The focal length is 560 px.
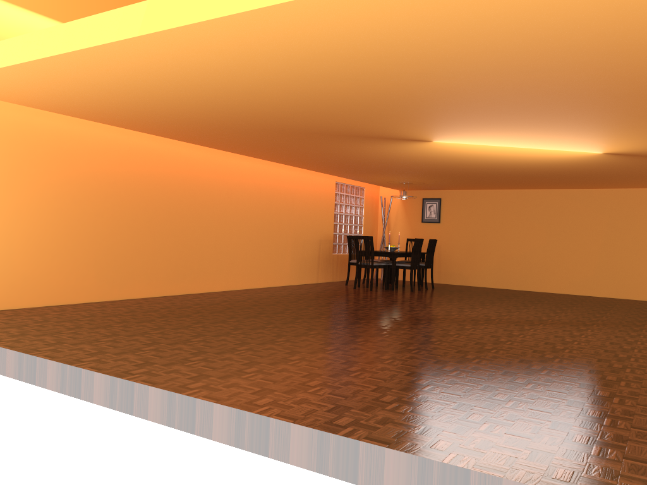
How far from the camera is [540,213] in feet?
30.7

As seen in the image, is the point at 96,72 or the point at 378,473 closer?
the point at 378,473

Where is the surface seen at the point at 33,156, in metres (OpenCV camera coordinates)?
(-2.62, -0.77, 5.06)

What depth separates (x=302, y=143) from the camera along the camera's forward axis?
19.0ft

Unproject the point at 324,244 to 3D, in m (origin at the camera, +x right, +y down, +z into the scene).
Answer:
(0.02, 0.03, 9.31)

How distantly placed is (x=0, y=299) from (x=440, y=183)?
6.52m

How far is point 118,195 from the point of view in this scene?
5844 mm

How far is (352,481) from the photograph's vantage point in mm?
2105

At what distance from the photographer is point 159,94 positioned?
13.0ft

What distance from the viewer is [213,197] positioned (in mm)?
7048

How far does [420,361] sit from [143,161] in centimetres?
399

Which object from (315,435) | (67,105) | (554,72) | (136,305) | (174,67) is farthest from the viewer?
(136,305)

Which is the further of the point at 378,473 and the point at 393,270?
the point at 393,270

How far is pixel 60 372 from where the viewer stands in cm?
308

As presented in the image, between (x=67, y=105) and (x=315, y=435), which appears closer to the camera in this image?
(x=315, y=435)

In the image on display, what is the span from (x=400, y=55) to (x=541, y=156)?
360 cm

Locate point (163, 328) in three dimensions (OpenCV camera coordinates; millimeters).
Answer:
(-1224, 662, 4300)

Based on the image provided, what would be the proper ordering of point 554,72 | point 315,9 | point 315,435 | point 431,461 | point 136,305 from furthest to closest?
point 136,305, point 554,72, point 315,9, point 315,435, point 431,461

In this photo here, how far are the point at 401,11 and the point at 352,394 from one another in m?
1.75

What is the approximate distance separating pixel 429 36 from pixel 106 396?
2.40 metres

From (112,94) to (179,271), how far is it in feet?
9.68

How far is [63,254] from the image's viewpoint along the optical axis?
5.35 m

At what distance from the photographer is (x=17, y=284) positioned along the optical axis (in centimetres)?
498
